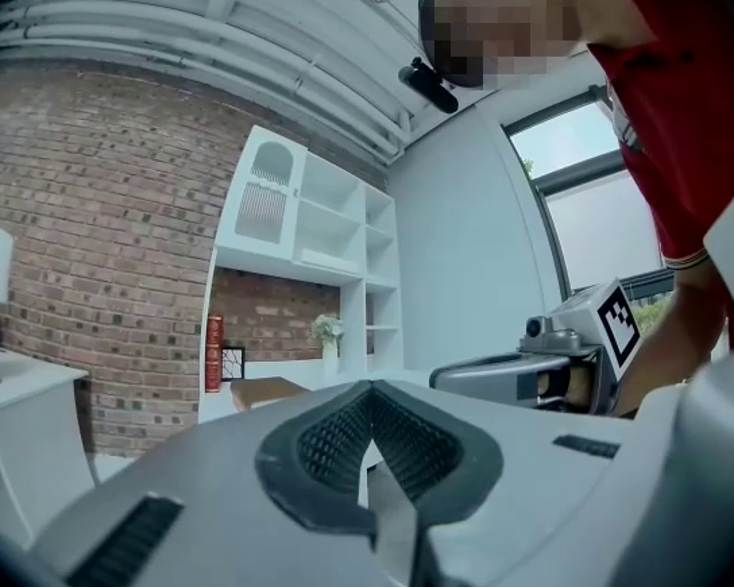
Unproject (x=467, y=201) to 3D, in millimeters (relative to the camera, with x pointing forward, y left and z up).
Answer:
(1291, -722, 653)

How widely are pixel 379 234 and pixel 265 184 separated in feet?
2.365

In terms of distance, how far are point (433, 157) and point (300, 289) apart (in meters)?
1.574

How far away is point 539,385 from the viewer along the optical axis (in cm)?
11.5

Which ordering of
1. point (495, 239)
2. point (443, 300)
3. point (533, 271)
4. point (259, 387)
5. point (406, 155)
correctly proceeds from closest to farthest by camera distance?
point (259, 387) → point (533, 271) → point (495, 239) → point (443, 300) → point (406, 155)

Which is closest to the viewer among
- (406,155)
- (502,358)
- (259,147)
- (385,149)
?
(502,358)

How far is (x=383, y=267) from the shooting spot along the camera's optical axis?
4.384ft

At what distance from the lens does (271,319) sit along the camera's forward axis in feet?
3.314

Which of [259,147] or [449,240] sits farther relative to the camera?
[449,240]

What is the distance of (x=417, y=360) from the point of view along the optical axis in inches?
56.86

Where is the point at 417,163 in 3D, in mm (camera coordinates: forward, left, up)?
(1656, -471, 1199)

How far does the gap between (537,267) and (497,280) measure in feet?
0.809

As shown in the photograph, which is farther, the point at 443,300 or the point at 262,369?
the point at 443,300

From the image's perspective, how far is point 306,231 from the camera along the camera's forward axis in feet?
3.596

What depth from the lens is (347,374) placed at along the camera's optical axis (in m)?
1.031

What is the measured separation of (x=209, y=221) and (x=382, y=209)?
1.112 meters

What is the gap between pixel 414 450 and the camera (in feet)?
0.232

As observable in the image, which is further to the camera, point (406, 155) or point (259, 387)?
point (406, 155)

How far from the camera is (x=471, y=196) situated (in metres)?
1.273

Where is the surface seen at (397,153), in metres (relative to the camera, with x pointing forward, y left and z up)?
(1.623, -0.280, 1.286)

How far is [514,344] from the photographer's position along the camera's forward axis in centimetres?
100.2

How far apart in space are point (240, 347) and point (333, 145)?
1.697m

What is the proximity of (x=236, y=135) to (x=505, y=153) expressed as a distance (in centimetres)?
180.8
